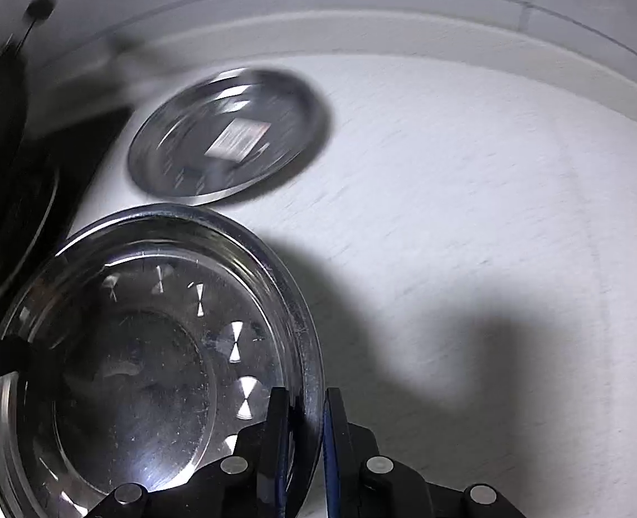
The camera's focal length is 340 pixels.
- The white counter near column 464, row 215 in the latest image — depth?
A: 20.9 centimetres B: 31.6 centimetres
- A
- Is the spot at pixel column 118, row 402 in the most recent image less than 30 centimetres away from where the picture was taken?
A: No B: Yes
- B
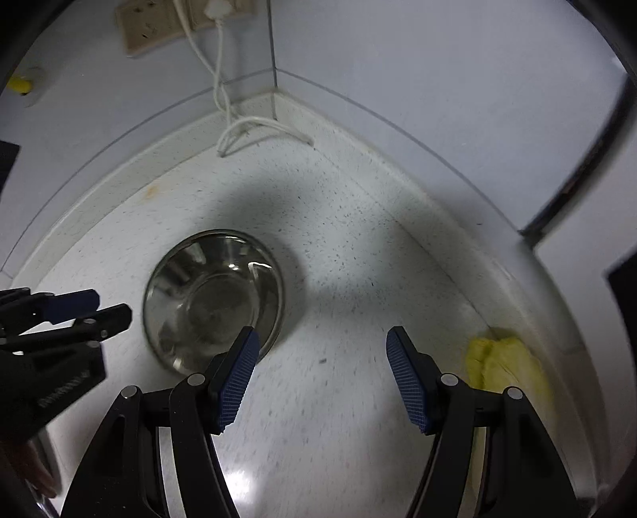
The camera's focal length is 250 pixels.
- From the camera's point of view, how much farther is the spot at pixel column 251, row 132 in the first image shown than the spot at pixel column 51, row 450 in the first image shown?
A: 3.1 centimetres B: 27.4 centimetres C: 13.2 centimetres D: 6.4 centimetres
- C
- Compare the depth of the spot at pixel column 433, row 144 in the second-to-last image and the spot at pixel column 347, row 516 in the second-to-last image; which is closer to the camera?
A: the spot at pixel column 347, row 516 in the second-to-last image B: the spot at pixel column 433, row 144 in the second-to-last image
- A
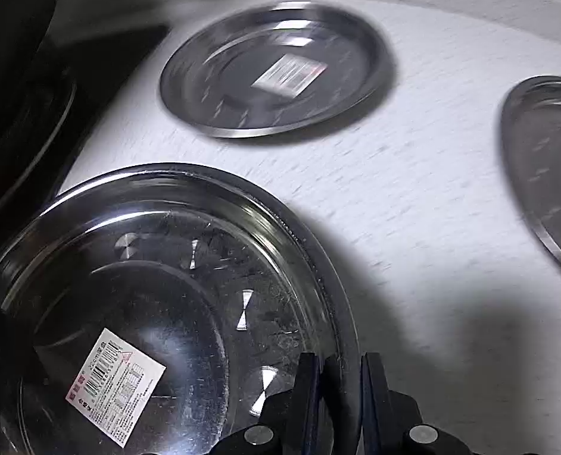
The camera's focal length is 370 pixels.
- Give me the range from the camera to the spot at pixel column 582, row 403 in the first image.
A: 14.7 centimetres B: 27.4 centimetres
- A
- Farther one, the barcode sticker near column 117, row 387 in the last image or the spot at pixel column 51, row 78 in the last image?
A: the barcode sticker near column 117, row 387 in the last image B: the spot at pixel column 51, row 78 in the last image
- B
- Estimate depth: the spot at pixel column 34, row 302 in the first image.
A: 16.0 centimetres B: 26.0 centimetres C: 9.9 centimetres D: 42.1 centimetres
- A
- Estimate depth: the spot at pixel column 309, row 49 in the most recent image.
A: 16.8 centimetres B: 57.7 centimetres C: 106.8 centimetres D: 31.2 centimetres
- D
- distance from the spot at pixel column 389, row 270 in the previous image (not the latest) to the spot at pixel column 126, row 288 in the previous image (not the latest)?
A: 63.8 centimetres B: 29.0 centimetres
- B
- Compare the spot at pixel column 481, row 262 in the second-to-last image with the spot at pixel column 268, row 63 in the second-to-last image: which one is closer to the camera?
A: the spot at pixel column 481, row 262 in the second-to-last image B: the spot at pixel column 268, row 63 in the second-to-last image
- A
